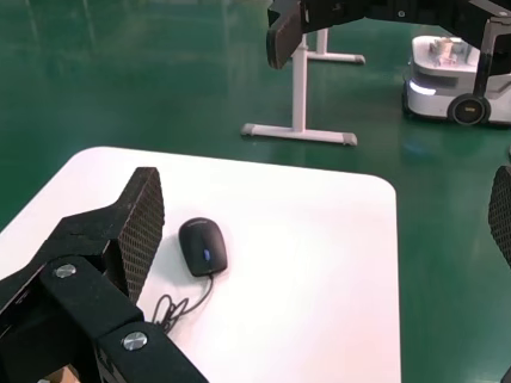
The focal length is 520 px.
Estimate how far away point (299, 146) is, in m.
2.388
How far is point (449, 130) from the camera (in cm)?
252.1
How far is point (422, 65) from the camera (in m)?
2.399
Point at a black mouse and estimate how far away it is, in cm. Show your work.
Position in the image: (202, 245)
Opposite edges: (196, 219), (210, 274)
Apparent span = √((210 - 196)² + (274 - 219)²) = 57 px
Real span ≈ 8.0 cm
Distance from the camera = focal length · real span / apparent span = 520 · 8.0 / 57 = 73.0 cm
